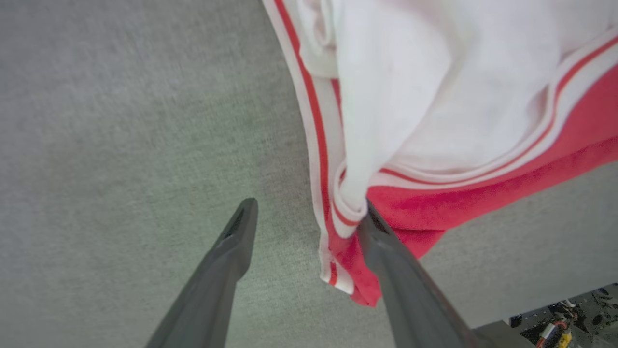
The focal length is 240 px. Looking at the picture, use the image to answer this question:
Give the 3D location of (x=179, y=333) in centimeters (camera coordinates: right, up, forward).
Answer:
(-2.9, -3.9, 5.3)

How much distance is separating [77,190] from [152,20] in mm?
97

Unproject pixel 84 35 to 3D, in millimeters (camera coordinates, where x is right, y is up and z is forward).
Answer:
(-109, 64, 112)

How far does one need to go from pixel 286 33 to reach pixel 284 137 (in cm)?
4.8

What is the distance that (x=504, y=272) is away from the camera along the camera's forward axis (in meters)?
0.147

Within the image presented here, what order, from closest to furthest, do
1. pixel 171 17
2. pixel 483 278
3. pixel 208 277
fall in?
pixel 208 277, pixel 171 17, pixel 483 278

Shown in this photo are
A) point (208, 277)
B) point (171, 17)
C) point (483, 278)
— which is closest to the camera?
point (208, 277)

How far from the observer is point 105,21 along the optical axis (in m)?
0.111

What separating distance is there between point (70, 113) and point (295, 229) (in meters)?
0.132

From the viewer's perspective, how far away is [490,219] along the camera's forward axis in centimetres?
13.6

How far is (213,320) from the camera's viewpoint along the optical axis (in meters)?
0.061

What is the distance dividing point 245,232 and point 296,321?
0.327 ft

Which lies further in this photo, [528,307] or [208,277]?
[528,307]

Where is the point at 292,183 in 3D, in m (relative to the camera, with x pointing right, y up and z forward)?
(-0.007, -0.009, 0.125)

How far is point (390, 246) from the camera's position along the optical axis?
0.074 meters

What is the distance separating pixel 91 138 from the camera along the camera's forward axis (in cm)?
11.9

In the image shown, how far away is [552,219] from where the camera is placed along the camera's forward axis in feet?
0.454

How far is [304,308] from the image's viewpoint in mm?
147

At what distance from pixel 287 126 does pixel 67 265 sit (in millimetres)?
152

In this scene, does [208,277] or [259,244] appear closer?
[208,277]

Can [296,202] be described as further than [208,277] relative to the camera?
Yes

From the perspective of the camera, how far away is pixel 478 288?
14.9 cm

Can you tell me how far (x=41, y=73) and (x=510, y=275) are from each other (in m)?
0.296
